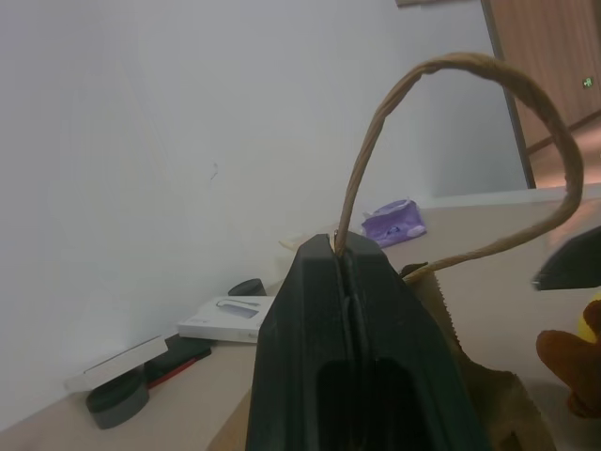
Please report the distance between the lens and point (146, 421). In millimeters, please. 416
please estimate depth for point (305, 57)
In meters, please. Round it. 0.79
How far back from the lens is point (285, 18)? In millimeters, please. 780
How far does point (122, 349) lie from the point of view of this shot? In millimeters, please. 589
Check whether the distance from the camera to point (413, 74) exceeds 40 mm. Yes.
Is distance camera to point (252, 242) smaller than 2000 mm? Yes.
